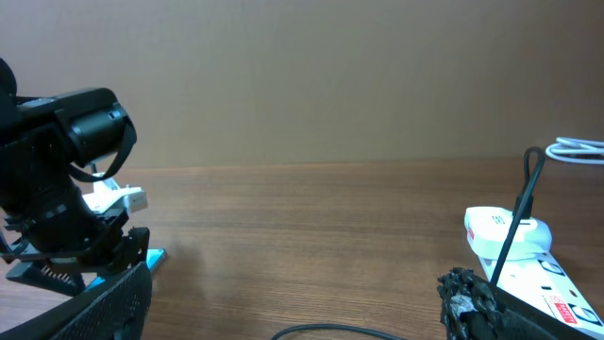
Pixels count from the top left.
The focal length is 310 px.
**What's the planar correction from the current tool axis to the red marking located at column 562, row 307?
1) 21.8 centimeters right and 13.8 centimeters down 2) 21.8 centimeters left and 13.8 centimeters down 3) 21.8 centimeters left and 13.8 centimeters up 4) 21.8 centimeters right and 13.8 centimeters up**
1

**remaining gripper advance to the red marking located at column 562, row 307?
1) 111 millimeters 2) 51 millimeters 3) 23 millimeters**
1

